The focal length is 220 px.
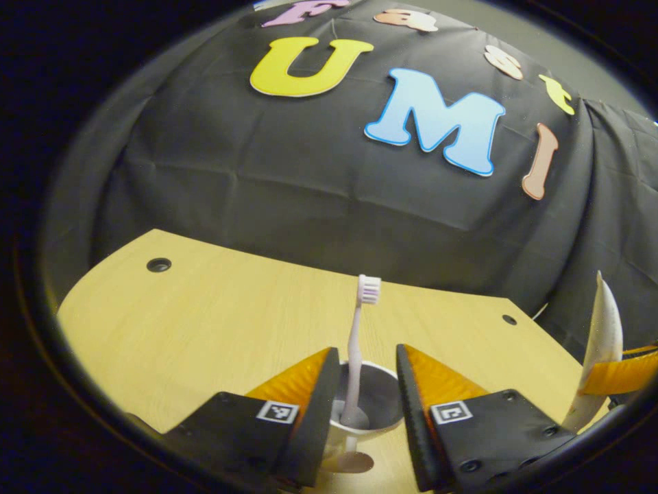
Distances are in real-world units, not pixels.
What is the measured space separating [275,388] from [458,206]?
26.92 inches

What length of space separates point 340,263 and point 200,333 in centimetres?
48.7

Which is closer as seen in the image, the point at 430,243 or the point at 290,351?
the point at 290,351

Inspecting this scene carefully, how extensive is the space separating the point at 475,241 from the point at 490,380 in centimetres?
52.5

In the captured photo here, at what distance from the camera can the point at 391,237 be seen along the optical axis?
0.639 m

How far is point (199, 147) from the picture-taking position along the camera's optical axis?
0.551m

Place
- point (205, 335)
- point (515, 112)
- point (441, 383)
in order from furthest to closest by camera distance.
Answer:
point (515, 112) → point (205, 335) → point (441, 383)

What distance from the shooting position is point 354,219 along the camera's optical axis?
0.626m

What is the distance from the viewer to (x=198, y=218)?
64.8 centimetres

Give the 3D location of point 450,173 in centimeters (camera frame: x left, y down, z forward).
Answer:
(-35.0, -25.1, 54.2)

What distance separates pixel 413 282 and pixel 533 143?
2.422 ft

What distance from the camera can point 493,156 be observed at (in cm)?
48.9

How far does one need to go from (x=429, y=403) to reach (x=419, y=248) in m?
0.632

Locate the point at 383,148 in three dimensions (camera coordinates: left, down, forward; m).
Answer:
(-0.142, -0.314, 0.542)

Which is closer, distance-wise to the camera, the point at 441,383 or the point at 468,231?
the point at 441,383

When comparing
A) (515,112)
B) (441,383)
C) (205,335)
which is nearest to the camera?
(441,383)

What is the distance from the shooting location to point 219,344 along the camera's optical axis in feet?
0.851

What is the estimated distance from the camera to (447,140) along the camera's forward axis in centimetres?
50.7

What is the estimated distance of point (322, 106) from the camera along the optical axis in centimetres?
50.5

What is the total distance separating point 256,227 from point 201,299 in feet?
1.170

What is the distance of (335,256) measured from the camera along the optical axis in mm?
676

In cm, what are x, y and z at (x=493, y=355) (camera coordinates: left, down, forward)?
(-33.9, 26.5, 31.2)

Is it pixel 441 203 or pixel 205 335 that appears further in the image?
pixel 441 203
